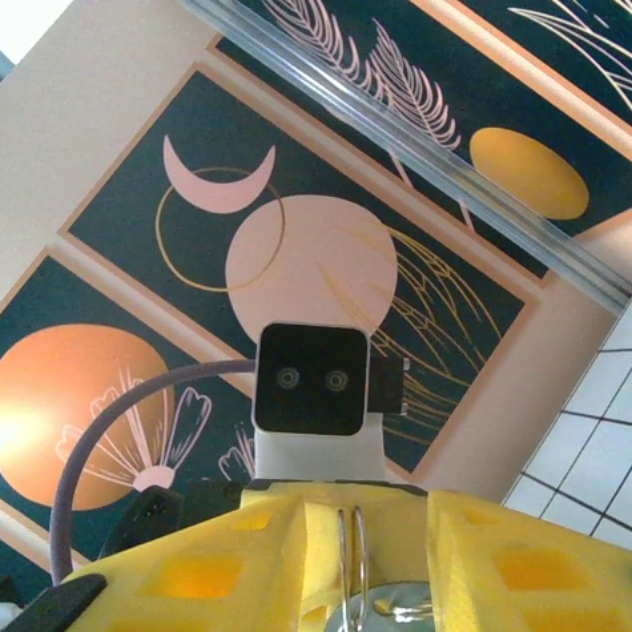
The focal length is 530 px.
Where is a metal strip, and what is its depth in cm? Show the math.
Position in the image: (244, 27)
Edges: (400, 157), (420, 130)
Size in the image = √((420 - 400)² + (157 - 130)²) = 34 px
Real size ≈ 4.7 cm
Depth = focal length × real size / size in the image = 530 × 4.7 / 34 = 73.3 cm
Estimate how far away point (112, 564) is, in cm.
6.6
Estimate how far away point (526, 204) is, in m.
0.765
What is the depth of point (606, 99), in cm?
50.2
